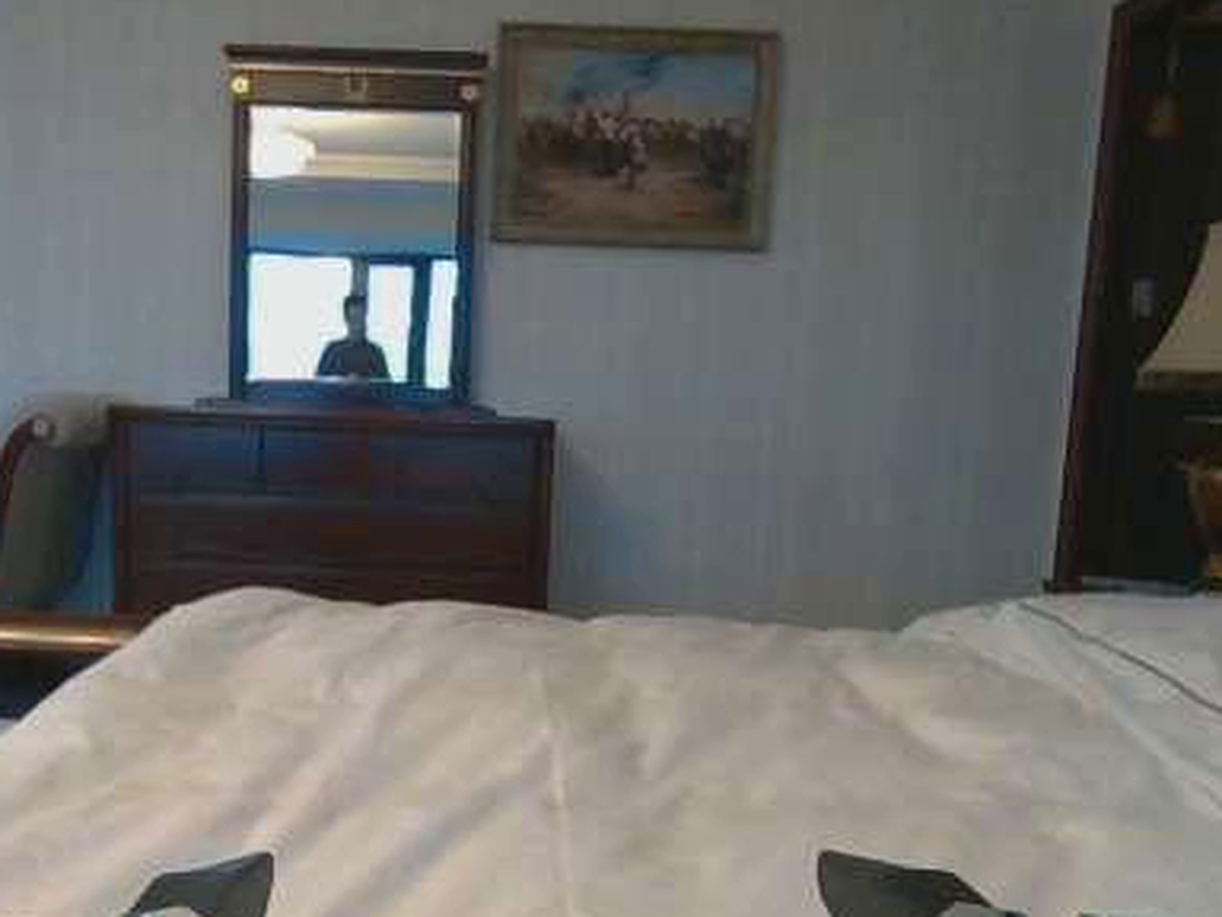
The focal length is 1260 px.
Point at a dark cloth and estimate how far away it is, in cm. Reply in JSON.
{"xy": [354, 355], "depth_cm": 366.8}
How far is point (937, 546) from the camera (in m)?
3.77
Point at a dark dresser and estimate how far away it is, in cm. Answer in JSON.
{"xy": [377, 504], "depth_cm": 327.1}
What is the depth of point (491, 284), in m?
3.67
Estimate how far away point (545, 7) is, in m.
3.55
